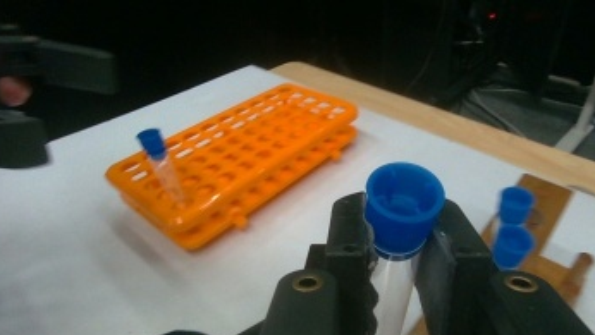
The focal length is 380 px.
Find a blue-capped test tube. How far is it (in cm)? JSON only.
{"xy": [150, 136], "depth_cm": 26.4}
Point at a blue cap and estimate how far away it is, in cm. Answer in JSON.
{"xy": [404, 191], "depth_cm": 8.7}
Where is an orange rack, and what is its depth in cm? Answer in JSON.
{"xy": [243, 153], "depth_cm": 36.2}
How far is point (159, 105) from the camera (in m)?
0.550
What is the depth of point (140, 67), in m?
1.033
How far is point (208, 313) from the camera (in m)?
0.286
